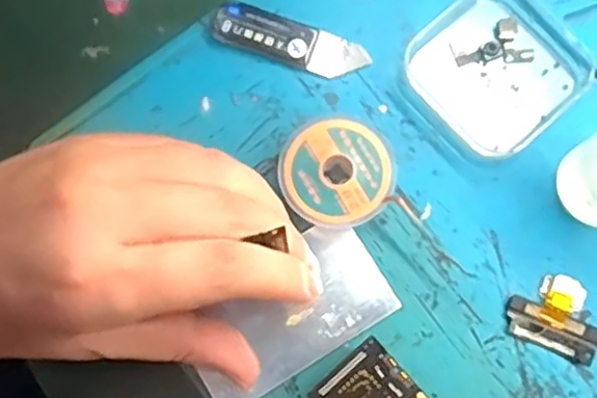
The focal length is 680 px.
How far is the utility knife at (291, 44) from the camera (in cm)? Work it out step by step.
Edges: (215, 12), (369, 65)
Real size across the line of sight ≈ 7.0 cm
Size in the image = √((369 − 215)² + (65 − 12)²) = 163 px
Depth = focal length × real size / size in the image = 680 × 7.0 / 163 = 29.2 cm
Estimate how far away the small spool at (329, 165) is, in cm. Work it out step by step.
Edges: (277, 172), (395, 172)
Real size across the line of sight ≈ 4.8 cm
Size in the image = 395 − 277 = 118 px
Depth = focal length × real size / size in the image = 680 × 4.8 / 118 = 27.7 cm
